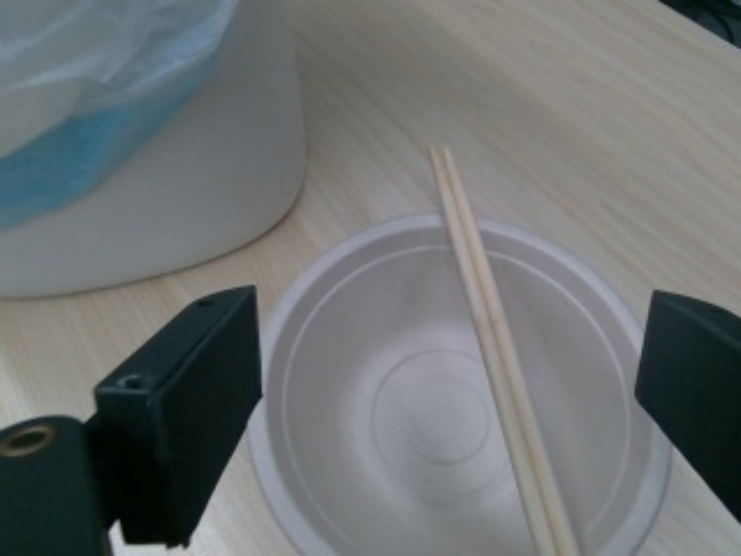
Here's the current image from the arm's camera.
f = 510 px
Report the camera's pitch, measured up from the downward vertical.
Approximately 31°

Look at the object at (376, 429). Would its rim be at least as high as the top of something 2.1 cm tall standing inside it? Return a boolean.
True

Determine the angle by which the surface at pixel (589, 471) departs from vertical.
Approximately 14°

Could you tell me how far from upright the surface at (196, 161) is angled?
Approximately 5°

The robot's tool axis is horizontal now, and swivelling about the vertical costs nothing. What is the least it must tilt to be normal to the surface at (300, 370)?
Approximately 24°

